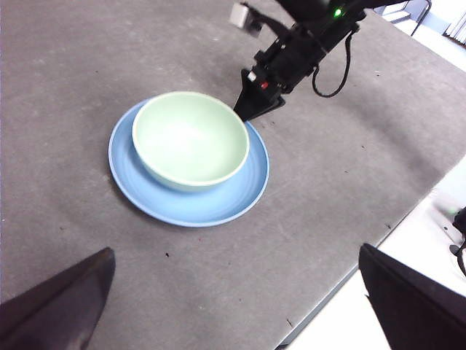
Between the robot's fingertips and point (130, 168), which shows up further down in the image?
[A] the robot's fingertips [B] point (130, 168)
A

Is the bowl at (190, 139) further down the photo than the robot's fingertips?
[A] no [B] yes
A

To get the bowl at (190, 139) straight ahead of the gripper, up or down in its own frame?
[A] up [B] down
B

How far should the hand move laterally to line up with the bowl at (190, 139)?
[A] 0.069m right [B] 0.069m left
B

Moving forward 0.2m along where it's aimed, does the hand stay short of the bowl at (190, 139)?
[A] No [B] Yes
B

